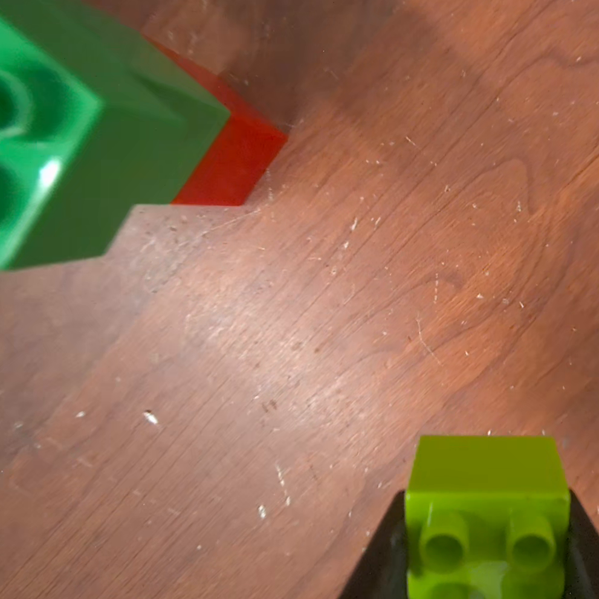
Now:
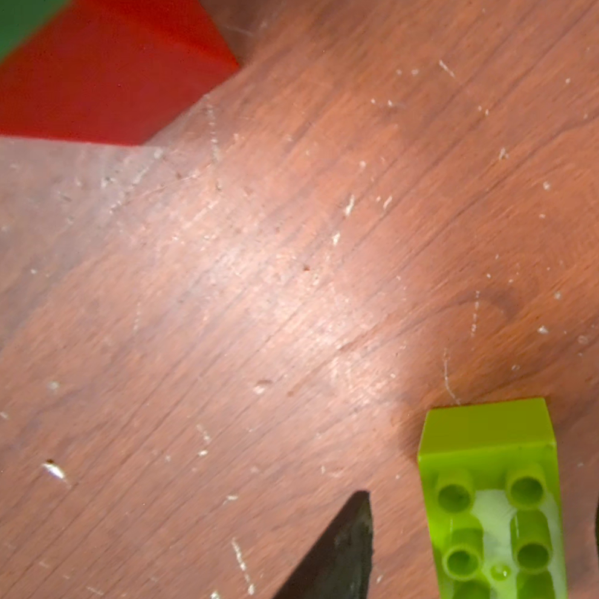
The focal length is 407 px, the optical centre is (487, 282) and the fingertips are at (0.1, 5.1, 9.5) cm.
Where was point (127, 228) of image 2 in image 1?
[212, 245]
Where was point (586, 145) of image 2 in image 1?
[496, 180]
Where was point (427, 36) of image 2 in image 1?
[398, 123]
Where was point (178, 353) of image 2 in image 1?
[241, 327]
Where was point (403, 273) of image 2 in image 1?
[389, 265]
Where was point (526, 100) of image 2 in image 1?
[458, 156]
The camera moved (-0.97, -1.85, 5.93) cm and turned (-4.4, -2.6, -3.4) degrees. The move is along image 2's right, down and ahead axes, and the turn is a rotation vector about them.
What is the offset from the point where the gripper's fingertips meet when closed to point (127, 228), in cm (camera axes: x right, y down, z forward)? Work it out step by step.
Same point in image 1: (212, 245)
Lens distortion: small
Corrected for the turn = (212, 245) rotated by (4.4, 2.6, 3.4) degrees = (239, 199)
Parallax in x = 239 - 127 = 112 px
Pixels from centre = 239 - 487 = -248 px
Depth = (focal length * move right - pixels from centre * move ahead) / parallax = (407 * (-0.97) - (-248) * 5.93) / 112 = (-394.79 - (-1470.64)) / 112 = 1075.85 / 112 = 9.6 cm
Right of the camera = (x - centre x) * depth / focal length = (127 - 487) * 9.6 / 407 = -8.5 cm
Down from the camera = (y - centre y) * depth / focal length = (228 - 282) * 9.6 / 407 = -1.3 cm
Offset = (right, down, depth) - fingertips = (-8.5, -1.3, 9.6) - (0.1, 5.1, 9.5) = (-8.6, -6.4, 0.1) cm
Would closing now pinch that exact spot? no
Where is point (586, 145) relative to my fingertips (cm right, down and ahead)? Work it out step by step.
Same point in image 1: (496, 180)
Lens distortion: small
Corrected for the turn = (496, 180) rotated by (4.4, 2.6, 3.4) degrees = (522, 147)
Parallax in x = 522 - 586 = -64 px
Pixels from centre = 522 - 487 = 35 px
Depth = (focal length * move right - pixels from centre * move ahead) / parallax = (407 * (-0.97) - 35 * 5.93) / (-64) = (-394.79 - 207.55) / (-64) = -602.34 / (-64) = 9.4 cm
Right of the camera ≈ 2.3 cm
Down from the camera ≈ -3.0 cm
Offset = (right, down, depth) - fingertips = (2.3, -3.0, 9.4) - (0.1, 5.1, 9.5) = (2.2, -8.1, -0.1) cm
Would closing now pinch that exact spot? no
